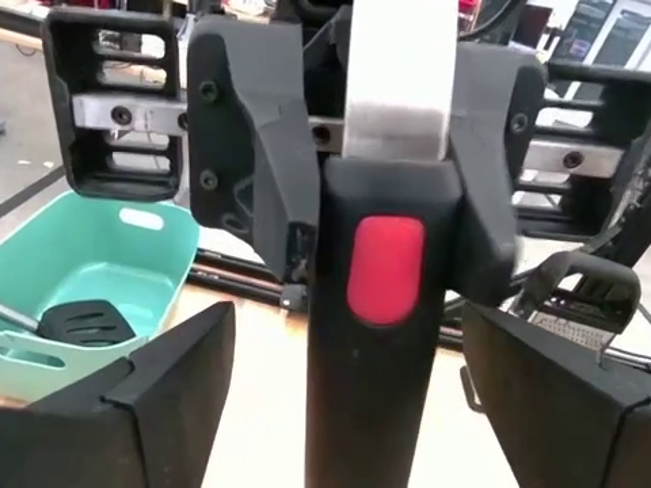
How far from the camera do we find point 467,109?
0.106 metres

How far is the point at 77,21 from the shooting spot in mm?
120

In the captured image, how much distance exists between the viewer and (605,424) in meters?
0.062

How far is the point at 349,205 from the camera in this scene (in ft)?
0.235

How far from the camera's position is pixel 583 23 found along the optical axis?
16.136 feet

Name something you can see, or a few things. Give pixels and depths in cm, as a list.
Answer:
- teal bin (65, 290): 56.6 cm
- black handle (388, 183): 7.2 cm
- black slotted spatula (84, 323): 51.4 cm

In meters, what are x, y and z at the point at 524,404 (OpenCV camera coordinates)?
(0.036, 0.030, 0.081)

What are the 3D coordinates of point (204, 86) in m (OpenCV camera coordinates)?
(-0.032, -0.041, 0.114)

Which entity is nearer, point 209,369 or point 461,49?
point 209,369

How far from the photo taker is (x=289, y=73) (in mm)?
107

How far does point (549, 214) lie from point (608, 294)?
45.3 centimetres

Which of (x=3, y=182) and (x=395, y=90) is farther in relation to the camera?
(x=3, y=182)

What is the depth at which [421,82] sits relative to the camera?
72mm

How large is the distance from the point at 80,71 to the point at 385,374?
126 millimetres

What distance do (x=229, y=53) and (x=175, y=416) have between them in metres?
0.084

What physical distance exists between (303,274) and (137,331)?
0.545 m

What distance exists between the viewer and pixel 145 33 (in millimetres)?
124

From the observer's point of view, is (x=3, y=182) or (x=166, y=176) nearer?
(x=166, y=176)
